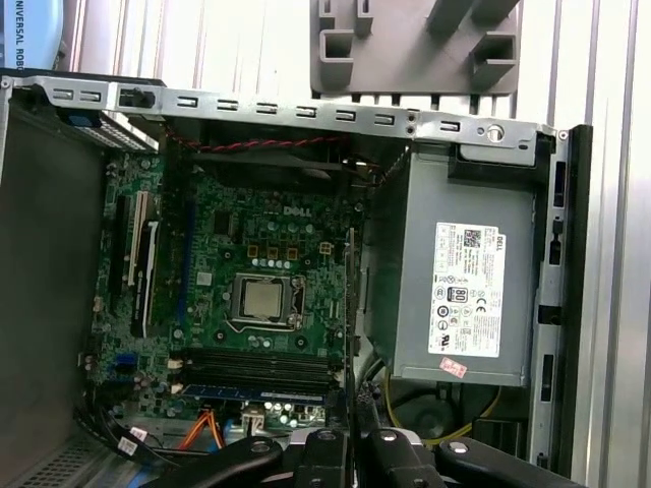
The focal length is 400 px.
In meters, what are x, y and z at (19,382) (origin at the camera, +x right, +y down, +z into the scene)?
(-0.221, 0.097, 0.290)

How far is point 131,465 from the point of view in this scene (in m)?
0.319

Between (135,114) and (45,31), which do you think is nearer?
(135,114)

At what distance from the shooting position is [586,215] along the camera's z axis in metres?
0.228

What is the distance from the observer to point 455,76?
15.66 inches

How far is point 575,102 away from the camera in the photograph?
0.405 m

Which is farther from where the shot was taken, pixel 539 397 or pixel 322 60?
pixel 322 60

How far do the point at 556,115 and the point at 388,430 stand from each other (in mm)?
406

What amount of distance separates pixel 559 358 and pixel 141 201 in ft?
1.137

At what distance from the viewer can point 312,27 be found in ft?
1.297

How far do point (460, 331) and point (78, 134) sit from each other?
32.5 cm

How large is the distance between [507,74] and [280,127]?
0.292 metres

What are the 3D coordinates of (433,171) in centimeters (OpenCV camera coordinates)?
(6.6, -4.7, 24.1)

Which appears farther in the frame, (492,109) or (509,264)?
(492,109)

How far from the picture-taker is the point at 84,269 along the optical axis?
359 millimetres

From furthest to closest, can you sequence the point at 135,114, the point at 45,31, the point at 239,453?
the point at 45,31 → the point at 135,114 → the point at 239,453

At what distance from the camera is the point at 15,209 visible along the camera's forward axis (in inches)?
10.81

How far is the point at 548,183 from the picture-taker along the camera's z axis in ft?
0.766

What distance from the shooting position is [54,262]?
319 millimetres

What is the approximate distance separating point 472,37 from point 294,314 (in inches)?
12.80

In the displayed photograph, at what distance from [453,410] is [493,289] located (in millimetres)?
199

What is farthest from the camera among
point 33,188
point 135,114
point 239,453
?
point 33,188

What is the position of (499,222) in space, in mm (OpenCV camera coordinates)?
(105, -16, 241)
